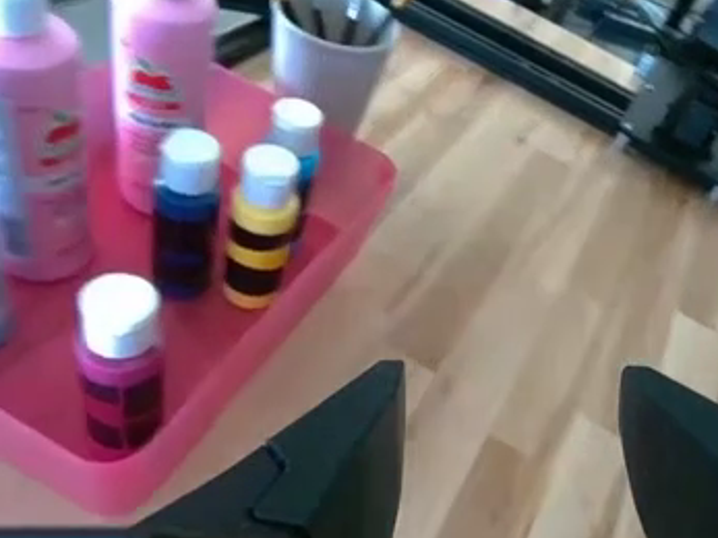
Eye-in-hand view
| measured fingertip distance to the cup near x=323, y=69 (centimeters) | 37 |
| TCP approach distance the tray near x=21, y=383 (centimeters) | 19 |
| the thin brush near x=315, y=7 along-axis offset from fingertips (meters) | 0.40 |
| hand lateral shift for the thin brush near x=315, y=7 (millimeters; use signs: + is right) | -108 |
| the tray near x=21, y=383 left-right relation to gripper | left |
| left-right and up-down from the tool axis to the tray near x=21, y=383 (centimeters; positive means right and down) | (-22, 10) |
